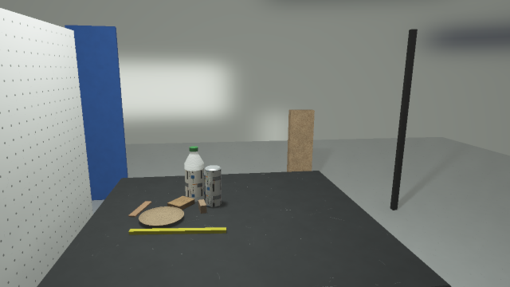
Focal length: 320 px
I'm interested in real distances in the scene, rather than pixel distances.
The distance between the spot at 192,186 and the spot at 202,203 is 3.8 inches.
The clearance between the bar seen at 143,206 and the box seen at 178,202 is 2.8 inches.
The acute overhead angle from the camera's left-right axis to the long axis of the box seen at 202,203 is 72°.
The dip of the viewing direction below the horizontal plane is 13°.
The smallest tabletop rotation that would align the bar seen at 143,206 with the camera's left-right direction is 82°.
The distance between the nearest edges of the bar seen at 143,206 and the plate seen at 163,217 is 0.9 inches.
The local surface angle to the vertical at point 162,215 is 89°.
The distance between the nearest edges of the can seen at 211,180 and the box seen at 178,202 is 1.6 inches.
